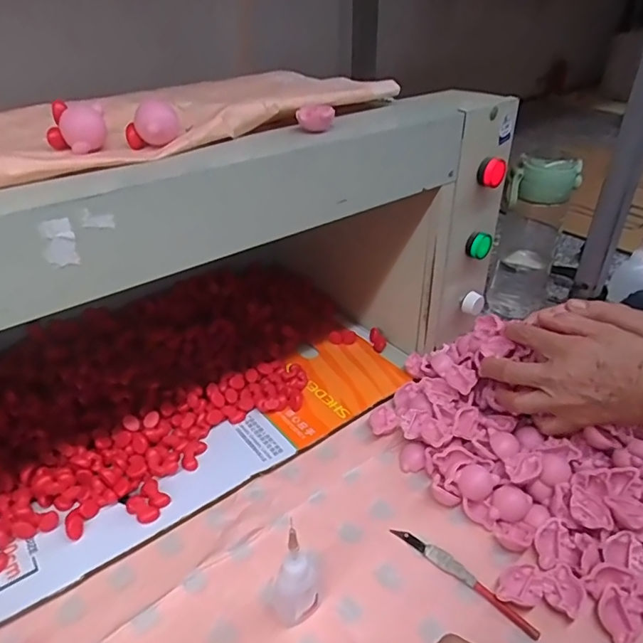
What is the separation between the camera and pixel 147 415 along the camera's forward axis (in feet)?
1.552

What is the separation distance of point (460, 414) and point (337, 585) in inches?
7.23

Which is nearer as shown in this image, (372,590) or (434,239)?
(372,590)

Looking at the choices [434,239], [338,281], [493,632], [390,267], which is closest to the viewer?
[493,632]

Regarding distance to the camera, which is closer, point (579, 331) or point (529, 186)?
point (579, 331)

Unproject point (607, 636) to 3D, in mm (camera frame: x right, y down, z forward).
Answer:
(194, 213, 343)

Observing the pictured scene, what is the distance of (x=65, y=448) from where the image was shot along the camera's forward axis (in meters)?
0.432

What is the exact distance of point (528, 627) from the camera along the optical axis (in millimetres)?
348

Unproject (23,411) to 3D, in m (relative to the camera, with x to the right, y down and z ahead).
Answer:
(-0.282, 0.085, 0.478)

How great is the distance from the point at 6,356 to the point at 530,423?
1.710ft

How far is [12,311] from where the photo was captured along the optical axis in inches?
10.65

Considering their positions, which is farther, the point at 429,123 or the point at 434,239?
the point at 434,239

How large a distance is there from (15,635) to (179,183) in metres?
0.326

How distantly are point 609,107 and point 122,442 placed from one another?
1.289 metres

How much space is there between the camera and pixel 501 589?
1.200 feet

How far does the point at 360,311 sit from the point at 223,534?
1.021ft

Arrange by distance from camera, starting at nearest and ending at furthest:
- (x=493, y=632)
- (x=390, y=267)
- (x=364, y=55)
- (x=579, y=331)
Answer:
(x=493, y=632)
(x=579, y=331)
(x=390, y=267)
(x=364, y=55)

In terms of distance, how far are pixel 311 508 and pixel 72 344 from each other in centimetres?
31.1

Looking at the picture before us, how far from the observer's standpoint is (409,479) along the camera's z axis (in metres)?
0.455

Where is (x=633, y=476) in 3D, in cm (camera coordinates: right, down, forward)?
(24.7, 12.3, 40.1)

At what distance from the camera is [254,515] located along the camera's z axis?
42.5 centimetres

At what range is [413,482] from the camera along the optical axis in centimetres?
45.1

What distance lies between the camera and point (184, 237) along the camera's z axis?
0.325 meters
